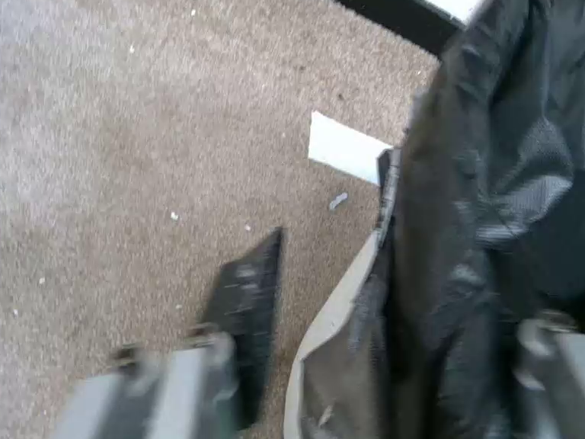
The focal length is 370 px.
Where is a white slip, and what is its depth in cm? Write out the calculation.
Location: (345, 149)
Opposite edges: (336, 169), (352, 129)
Apparent span = √((352 − 336)² + (169 − 129)²) = 43 px
Real span ≈ 5.0 cm
Distance = focal length × real span / apparent span = 370 × 5.0 / 43 = 43.0 cm
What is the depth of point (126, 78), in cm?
36.8
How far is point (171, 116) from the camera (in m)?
0.373
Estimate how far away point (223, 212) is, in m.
0.362
